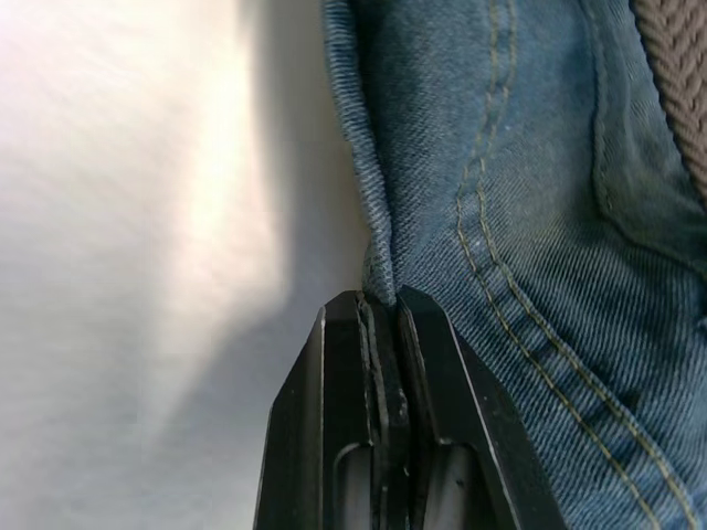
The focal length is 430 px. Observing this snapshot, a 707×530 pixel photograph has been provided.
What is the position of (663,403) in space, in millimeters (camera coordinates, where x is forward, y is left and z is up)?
(87, -64, -30)

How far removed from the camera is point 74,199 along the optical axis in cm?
7.9

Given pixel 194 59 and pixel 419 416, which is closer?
pixel 419 416

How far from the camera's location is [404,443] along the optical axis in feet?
0.202

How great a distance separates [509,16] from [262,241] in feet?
0.277

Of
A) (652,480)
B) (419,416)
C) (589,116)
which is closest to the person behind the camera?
(419,416)

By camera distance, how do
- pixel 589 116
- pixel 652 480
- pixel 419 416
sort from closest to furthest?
1. pixel 419 416
2. pixel 652 480
3. pixel 589 116

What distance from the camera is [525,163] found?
131mm

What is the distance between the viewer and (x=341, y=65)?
85 millimetres

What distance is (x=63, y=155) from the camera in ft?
0.257

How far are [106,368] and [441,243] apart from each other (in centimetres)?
7.5

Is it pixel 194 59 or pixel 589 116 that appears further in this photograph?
pixel 589 116

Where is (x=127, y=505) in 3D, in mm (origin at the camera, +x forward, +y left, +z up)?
(78, 41, -46)

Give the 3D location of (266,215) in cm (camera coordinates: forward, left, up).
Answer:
(9.6, 1.9, 0.9)

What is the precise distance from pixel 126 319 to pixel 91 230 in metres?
0.018

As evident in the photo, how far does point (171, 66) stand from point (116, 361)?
0.060 m

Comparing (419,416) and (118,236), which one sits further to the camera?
(118,236)

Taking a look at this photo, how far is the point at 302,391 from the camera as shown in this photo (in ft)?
0.206

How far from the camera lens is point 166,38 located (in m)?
0.090

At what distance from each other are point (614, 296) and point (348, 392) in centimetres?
9.0

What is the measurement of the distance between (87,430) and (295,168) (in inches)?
2.59

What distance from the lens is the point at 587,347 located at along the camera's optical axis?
101 millimetres

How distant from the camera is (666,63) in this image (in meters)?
0.147
